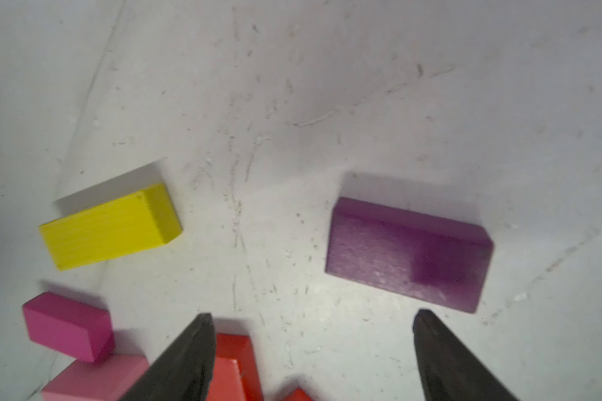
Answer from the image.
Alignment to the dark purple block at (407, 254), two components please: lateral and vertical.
3.6 centimetres to the right / 1.1 centimetres up
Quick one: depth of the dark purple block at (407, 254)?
around 10.9 centimetres
